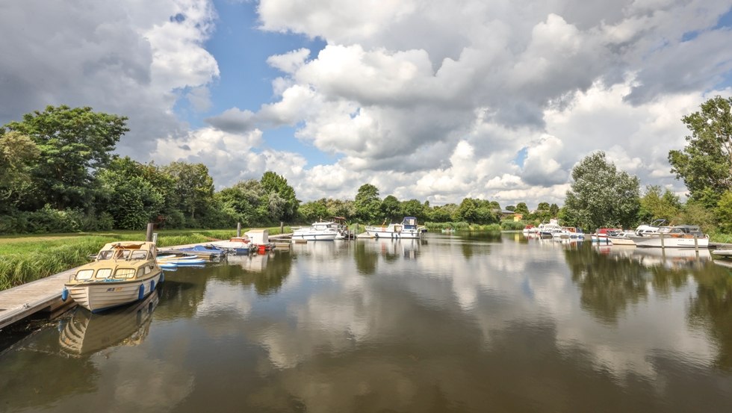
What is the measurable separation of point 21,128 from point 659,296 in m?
52.7

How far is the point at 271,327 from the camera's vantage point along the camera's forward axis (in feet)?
42.2

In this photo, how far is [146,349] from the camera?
10.7 m

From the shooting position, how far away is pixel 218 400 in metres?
7.77

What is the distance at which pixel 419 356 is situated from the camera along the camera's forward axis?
10258 millimetres

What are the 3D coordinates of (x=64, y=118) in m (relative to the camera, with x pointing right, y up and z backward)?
(-30.36, 8.88, -33.50)

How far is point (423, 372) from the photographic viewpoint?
9203 mm

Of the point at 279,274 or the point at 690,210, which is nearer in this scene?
the point at 279,274

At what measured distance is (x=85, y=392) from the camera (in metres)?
8.09

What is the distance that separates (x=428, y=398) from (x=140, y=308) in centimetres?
1377

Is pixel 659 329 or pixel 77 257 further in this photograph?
pixel 77 257

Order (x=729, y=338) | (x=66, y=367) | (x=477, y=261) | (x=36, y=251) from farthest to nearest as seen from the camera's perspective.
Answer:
1. (x=477, y=261)
2. (x=36, y=251)
3. (x=729, y=338)
4. (x=66, y=367)

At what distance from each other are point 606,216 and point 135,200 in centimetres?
7052

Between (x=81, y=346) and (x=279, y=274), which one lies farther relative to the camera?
(x=279, y=274)

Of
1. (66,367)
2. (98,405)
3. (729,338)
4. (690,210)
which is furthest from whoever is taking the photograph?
(690,210)

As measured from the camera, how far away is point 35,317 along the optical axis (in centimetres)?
1254

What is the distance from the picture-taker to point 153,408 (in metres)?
7.44

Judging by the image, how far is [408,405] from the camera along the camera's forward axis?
762cm

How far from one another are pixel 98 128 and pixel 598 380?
45.5 m

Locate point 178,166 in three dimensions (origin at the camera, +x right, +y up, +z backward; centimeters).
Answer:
(-2952, 625, -5247)

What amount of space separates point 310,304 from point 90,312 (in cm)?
907

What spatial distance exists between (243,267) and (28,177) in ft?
55.9

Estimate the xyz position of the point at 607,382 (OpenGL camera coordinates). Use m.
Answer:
(6.31, -4.60, -8.69)
